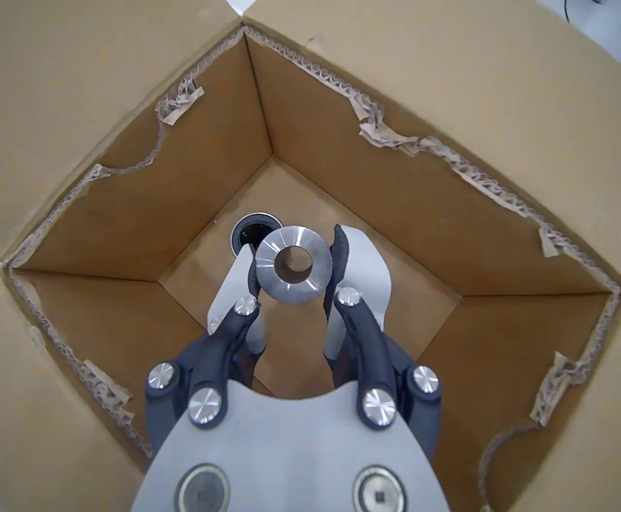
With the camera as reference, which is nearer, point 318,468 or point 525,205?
point 318,468

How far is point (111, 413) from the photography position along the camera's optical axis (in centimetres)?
11.1

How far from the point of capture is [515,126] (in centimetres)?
11.6

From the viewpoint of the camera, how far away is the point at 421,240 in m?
0.22

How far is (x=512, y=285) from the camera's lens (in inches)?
6.89

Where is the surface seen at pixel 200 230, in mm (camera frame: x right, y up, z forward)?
(-122, 21, 282)

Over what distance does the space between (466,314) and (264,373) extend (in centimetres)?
22.0

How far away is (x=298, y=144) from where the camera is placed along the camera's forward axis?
9.37 inches

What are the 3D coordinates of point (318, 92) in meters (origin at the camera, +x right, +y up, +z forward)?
(0.012, 0.107, 0.155)

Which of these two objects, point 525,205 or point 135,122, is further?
point 135,122

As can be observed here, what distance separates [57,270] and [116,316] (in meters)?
0.05

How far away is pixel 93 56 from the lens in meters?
0.12

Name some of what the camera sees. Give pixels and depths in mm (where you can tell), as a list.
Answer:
- box (398, 209): 206 mm
- hollow silver metal cylinder (294, 265)

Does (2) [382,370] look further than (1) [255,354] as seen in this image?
No

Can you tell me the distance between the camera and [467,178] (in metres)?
0.13

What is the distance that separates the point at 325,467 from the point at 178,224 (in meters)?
0.25

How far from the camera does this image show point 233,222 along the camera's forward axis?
0.28 meters

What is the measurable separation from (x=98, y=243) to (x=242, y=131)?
0.516 feet
